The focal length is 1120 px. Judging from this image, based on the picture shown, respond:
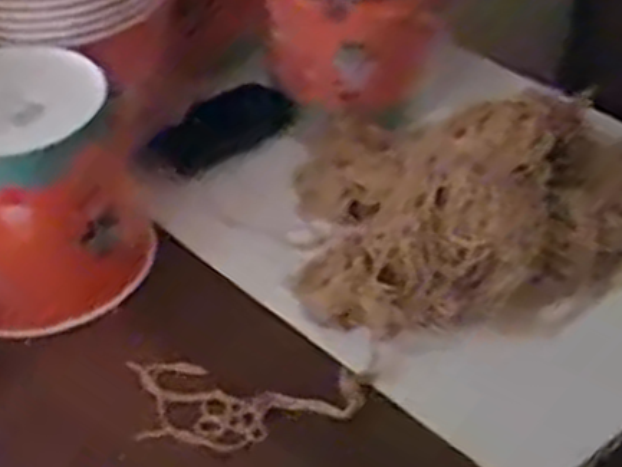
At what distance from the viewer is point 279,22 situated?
36.63 inches

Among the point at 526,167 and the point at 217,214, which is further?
the point at 217,214

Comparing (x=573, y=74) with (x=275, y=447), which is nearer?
(x=275, y=447)

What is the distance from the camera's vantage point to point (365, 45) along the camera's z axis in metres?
0.930

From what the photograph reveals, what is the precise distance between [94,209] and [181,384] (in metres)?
0.137

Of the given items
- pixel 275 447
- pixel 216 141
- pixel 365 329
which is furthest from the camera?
pixel 216 141

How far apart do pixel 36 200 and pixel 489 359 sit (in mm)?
350

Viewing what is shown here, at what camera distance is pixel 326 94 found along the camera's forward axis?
0.952 metres

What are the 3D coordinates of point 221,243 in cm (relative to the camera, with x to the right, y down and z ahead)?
(-6.7, 0.8, 85.1)

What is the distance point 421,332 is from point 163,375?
178mm

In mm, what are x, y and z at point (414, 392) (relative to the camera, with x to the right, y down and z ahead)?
(77, 119, 845)

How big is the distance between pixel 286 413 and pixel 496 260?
0.609 feet

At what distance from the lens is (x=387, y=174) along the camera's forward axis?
0.868m

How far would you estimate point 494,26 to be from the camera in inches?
41.52

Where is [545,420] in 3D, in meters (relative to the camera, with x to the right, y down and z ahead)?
(0.174, 0.140, 0.857)

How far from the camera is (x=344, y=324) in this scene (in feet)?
2.538

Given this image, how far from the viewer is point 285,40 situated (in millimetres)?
943

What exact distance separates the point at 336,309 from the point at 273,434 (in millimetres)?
116

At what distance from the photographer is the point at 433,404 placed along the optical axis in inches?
33.48

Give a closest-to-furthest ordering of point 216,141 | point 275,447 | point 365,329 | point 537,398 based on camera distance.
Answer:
point 275,447
point 365,329
point 537,398
point 216,141

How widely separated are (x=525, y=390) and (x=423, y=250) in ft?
0.504

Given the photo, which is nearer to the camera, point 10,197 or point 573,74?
point 10,197

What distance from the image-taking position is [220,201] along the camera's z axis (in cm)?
91.9
